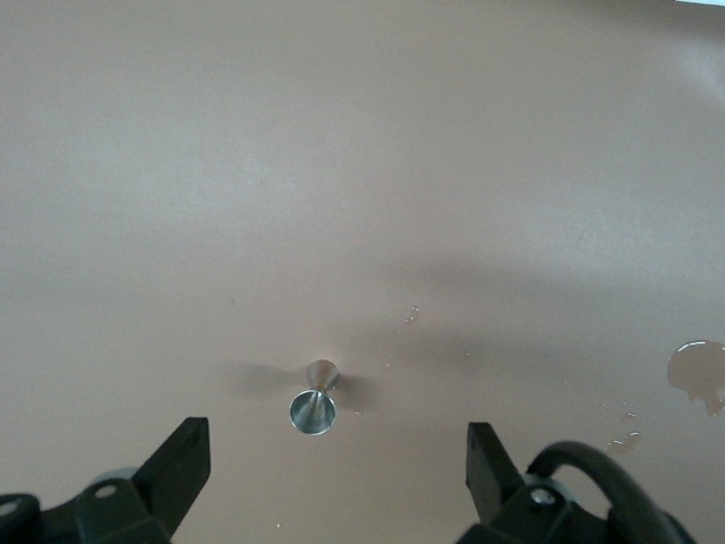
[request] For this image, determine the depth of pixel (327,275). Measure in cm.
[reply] 55 cm
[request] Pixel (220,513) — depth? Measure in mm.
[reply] 581 mm
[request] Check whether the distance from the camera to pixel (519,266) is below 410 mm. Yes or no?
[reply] No
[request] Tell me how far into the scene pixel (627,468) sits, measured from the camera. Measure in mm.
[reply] 587 mm
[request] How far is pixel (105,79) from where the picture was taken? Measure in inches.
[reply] 20 in
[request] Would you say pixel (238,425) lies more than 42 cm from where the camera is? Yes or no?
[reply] Yes
